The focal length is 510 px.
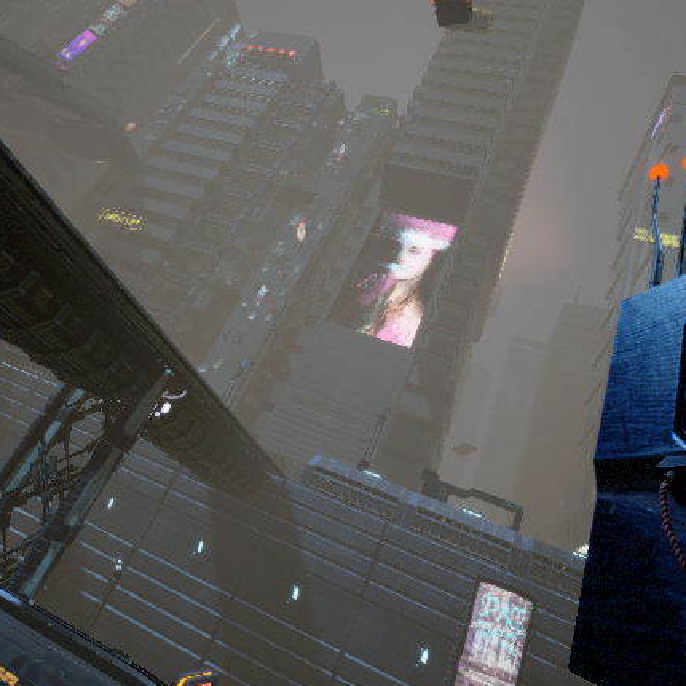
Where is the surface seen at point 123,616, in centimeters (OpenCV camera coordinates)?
(-1089, 1346, 2665)

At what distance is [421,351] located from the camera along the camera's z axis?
47634mm

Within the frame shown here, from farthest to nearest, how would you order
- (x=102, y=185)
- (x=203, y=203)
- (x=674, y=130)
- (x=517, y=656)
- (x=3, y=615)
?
(x=674, y=130), (x=102, y=185), (x=203, y=203), (x=517, y=656), (x=3, y=615)

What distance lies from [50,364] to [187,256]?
136 feet

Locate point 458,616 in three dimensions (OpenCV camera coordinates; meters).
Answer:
(5.41, 12.64, 24.71)

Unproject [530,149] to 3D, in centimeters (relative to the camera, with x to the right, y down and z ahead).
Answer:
(2231, -2325, 5884)

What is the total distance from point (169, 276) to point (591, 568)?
5333 centimetres

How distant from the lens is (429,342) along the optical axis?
156 feet

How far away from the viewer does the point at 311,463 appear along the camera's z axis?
97.7 ft

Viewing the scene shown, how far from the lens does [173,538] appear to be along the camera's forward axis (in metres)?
28.3

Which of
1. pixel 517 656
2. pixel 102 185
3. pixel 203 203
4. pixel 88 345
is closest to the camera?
pixel 88 345

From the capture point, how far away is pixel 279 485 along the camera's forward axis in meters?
28.7

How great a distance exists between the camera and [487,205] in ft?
179

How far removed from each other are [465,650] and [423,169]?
4058 centimetres

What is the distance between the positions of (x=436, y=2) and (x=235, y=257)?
35.1 m

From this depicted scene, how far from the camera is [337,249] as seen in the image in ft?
208

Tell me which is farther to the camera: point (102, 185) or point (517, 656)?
point (102, 185)

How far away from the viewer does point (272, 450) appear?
41.4 m

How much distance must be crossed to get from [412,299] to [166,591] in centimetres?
4976

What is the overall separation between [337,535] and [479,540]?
284 inches

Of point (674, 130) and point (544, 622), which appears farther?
point (674, 130)

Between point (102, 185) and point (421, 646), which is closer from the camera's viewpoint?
point (421, 646)

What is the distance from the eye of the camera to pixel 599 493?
1617 mm
